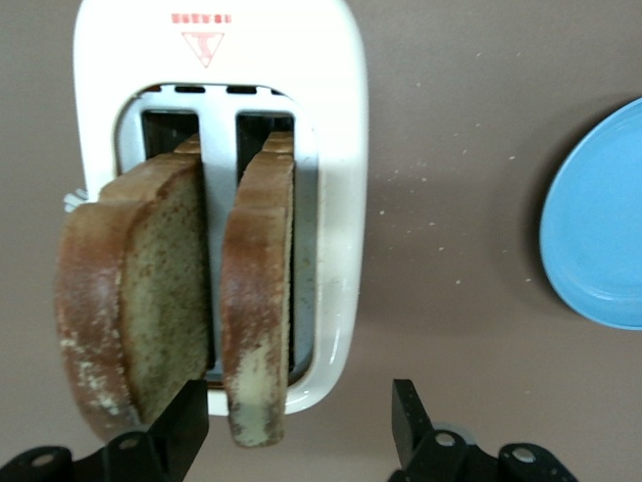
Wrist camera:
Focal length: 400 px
Operator: The spot at pixel (60,74): less than 200 mm from camera? (yes/no)
Robot: No
Operator: Could you work out the distance between the spot at pixel (60,74) and the spot at pixel (553,427)? Tell me briefly.
Robot: My estimate is 560 mm.
Operator: For the spot at pixel (13,206) and the spot at pixel (144,145), whose distance to the camera is larger? Tell me briefly.
Robot: The more distant is the spot at pixel (13,206).
Operator: For this photo, is the spot at pixel (618,190) or the spot at pixel (553,427) closer to the camera? Tell me briefly.
Robot: The spot at pixel (618,190), by the look of it.
Operator: How far off is the spot at pixel (30,36) from whoever took this picture? Tell me briefly.
Robot: Maybe 310 mm.
Operator: Depth estimate for the spot at pixel (394,253), please. Tell me briefly.
Robot: The spot at pixel (394,253) sits about 351 mm away.
Operator: How far is the spot at pixel (618,190) from the spot at pixel (144,145)? Tell me briefly.
Robot: I'd say 354 mm.
Operator: Next, the distance between the spot at pixel (13,206) and the spot at pixel (30,36). Tell me briefly.
Robot: Just about 144 mm.
